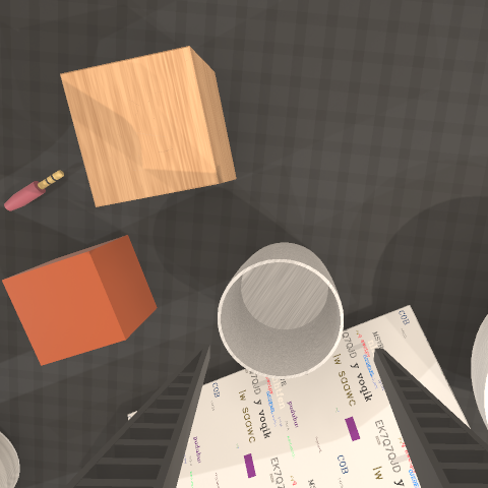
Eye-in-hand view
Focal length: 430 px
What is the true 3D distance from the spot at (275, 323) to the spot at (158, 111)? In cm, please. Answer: 11.8
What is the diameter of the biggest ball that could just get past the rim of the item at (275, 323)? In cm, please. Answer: 4.9
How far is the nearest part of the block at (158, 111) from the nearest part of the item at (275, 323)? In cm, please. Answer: 3.4
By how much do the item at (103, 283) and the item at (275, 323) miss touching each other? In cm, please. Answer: 4.3
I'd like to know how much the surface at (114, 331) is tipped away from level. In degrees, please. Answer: 0
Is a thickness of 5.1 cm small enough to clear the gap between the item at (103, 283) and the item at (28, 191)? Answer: no
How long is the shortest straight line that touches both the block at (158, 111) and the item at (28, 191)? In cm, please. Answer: 3.4
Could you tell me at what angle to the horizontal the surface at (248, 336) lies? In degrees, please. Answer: 87
